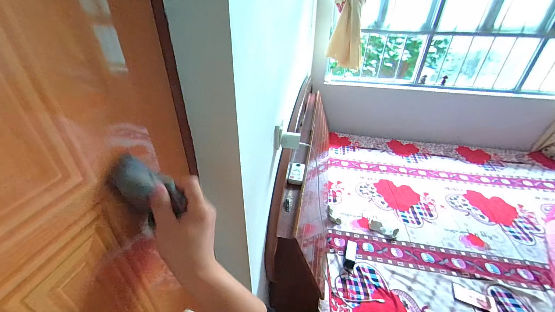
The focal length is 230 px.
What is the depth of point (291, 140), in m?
0.772
